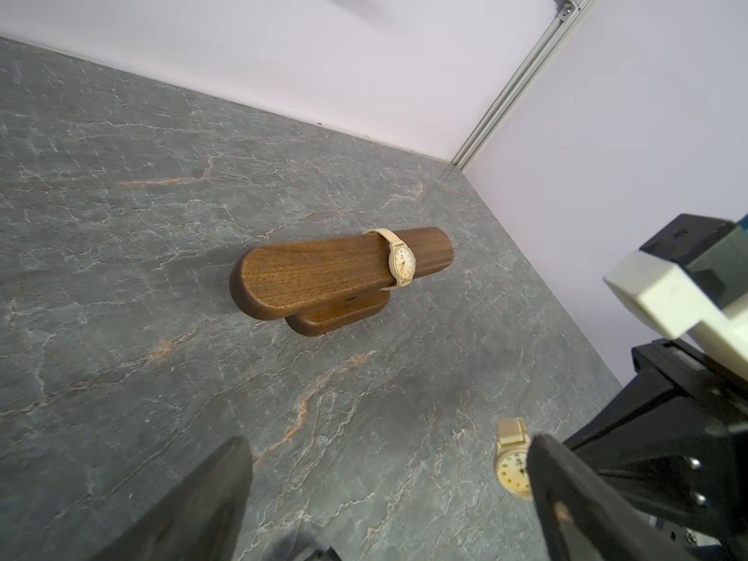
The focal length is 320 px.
[request] If the beige watch located at (512, 445) and the cream watch located at (402, 263) were slid sideways until both sat on one line of sight from the camera, which would block the view of the other, the cream watch located at (402, 263) or the beige watch located at (512, 445)?
[reply] the beige watch
[request] Compared with the left side of the image, does the right side show more or less of the beige watch located at (512, 445)?
[reply] more
